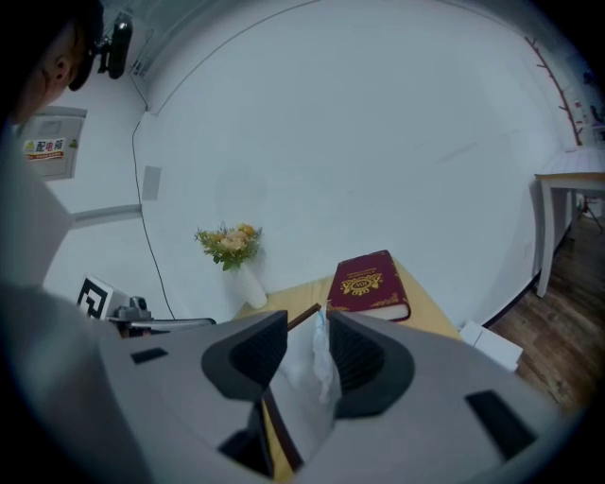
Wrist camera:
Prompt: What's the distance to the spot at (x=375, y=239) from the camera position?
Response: 42.1 cm.

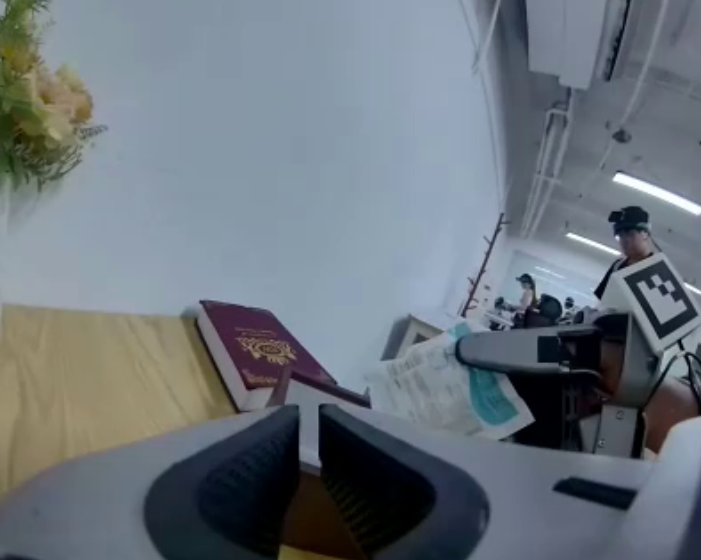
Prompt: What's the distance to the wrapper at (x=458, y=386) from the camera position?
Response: 20.9 cm.

